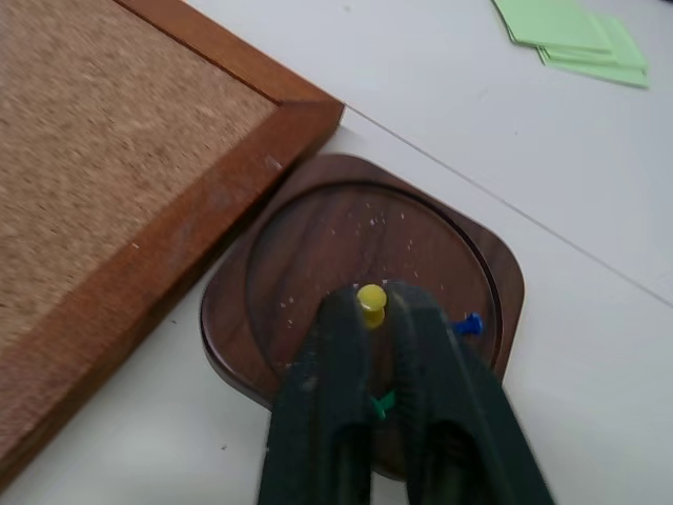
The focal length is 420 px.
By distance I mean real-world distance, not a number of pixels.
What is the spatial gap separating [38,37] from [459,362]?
0.17 metres

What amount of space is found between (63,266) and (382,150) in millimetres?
119

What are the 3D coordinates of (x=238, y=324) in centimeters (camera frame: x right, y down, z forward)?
(-2.5, 1.9, 11.1)

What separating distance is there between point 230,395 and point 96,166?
7.9cm

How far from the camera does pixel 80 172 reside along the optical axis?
0.398 feet

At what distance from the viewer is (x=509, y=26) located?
0.24 metres

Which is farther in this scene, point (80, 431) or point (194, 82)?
point (194, 82)

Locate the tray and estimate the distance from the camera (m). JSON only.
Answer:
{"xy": [317, 247], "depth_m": 0.130}

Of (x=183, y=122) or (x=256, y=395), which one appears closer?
(x=256, y=395)

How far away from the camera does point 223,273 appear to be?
0.383 feet

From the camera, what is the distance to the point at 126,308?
10.5 cm

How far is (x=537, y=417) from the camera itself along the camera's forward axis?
0.432ft

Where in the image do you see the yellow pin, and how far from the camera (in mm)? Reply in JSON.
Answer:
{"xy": [370, 300], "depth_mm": 95}

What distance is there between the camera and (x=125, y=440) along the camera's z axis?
0.327ft

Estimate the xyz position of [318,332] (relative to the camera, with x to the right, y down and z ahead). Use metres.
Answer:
(-0.002, 0.015, 0.076)

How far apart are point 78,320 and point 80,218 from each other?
3.1cm

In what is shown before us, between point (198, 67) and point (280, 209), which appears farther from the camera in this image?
point (198, 67)

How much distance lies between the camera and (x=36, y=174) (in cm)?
11.8

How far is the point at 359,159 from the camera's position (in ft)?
0.49
